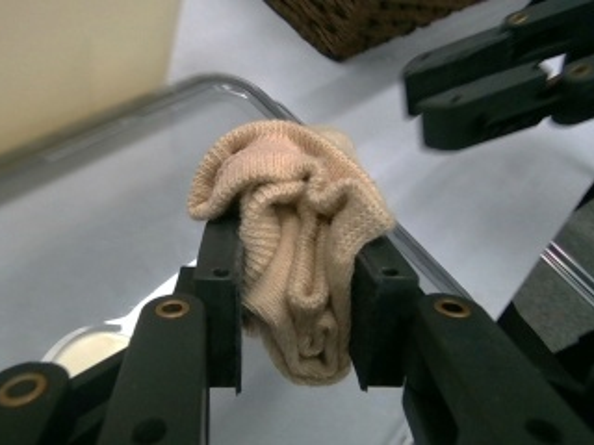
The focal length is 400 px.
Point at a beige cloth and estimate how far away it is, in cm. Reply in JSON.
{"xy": [279, 167], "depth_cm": 8.2}
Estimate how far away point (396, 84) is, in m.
0.27
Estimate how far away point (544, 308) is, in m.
1.03
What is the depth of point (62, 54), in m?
0.15
